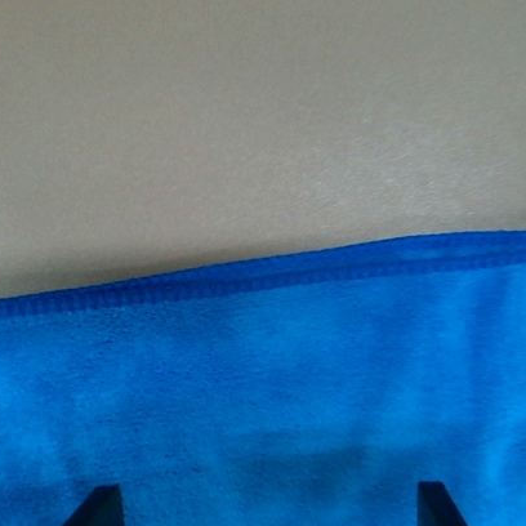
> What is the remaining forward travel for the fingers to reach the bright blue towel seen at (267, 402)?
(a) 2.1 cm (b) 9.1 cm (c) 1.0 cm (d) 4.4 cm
c
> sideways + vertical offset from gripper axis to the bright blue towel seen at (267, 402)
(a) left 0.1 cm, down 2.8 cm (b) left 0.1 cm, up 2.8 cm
b
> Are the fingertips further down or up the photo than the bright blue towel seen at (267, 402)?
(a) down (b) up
a
